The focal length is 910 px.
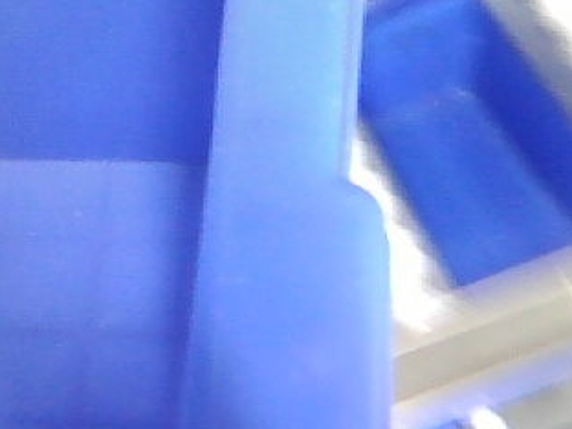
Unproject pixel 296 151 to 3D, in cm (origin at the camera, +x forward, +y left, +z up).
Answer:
(11.0, -0.1, 0.8)

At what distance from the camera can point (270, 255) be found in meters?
0.116

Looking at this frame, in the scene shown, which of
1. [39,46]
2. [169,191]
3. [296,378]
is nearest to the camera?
[296,378]

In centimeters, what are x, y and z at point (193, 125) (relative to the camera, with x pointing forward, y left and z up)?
(29.1, 3.0, 2.8)

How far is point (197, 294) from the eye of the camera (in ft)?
0.383

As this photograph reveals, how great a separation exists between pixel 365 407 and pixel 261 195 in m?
0.027

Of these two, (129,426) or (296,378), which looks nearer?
(296,378)

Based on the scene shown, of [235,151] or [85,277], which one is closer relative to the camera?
[235,151]

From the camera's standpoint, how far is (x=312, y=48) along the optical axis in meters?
0.117

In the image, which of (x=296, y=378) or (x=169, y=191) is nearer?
(x=296, y=378)

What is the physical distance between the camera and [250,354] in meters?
0.108

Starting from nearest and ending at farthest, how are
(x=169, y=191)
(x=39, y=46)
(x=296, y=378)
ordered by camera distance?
(x=296, y=378)
(x=39, y=46)
(x=169, y=191)

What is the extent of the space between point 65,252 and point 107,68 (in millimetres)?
70

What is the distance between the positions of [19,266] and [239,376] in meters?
0.213

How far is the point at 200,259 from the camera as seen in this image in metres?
0.118

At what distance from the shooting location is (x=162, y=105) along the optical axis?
0.916ft

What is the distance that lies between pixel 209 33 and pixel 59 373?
0.115 m

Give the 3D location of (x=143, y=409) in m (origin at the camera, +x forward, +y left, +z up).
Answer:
(0.277, 0.044, -0.061)

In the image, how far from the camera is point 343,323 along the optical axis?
0.111 meters

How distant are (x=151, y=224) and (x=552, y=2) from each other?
1.318 ft

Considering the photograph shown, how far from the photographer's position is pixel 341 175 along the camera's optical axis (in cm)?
11.1

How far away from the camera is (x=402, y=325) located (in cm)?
41.2

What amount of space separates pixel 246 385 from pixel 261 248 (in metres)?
0.019
